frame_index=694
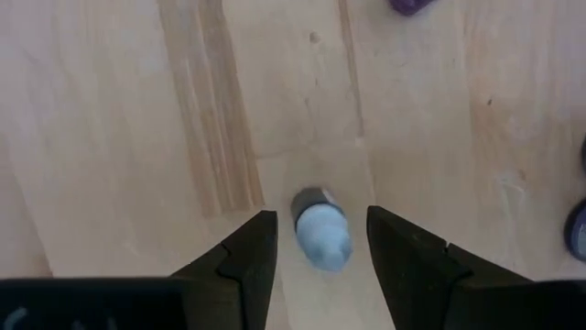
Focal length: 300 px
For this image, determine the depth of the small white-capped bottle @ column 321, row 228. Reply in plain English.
The small white-capped bottle @ column 321, row 228 lies at roughly 89 mm from the camera.
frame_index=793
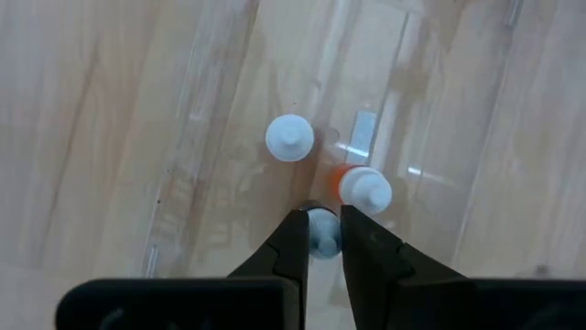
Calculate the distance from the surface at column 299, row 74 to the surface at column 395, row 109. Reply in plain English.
The surface at column 299, row 74 and the surface at column 395, row 109 are 48 mm apart.
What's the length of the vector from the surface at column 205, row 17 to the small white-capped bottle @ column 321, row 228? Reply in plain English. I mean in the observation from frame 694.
The distance from the surface at column 205, row 17 to the small white-capped bottle @ column 321, row 228 is 90 mm.
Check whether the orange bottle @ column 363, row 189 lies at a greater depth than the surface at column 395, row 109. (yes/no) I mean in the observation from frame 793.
No.
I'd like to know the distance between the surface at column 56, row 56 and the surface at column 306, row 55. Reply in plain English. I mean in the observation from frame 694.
A straight line from the surface at column 56, row 56 to the surface at column 306, row 55 would be 96 mm long.
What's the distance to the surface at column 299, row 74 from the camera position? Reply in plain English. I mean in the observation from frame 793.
The z-distance from the camera to the surface at column 299, row 74 is 137 mm.
